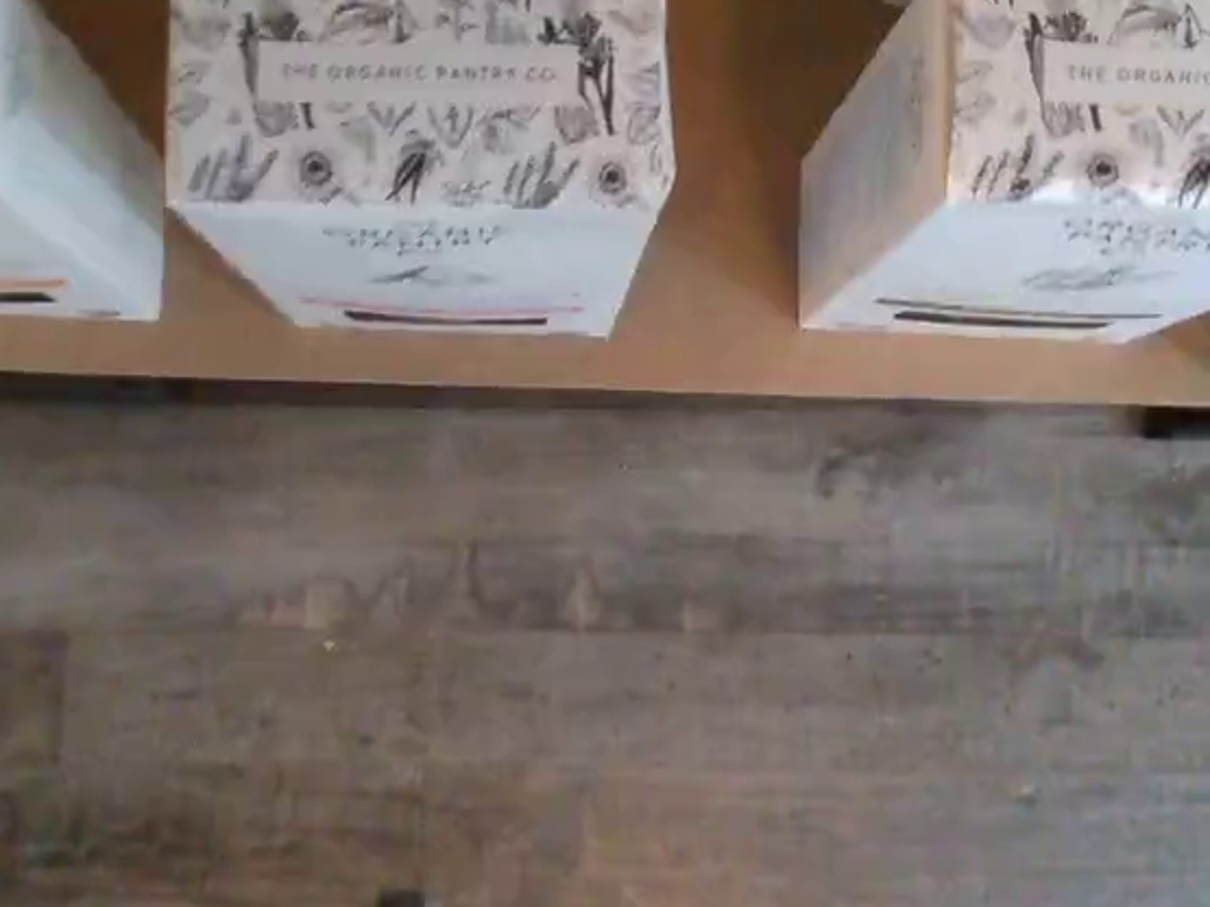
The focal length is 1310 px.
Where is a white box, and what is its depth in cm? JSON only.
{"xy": [421, 138], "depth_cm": 31.4}
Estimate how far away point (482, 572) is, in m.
0.552
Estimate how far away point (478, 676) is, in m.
0.545
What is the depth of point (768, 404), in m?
0.563
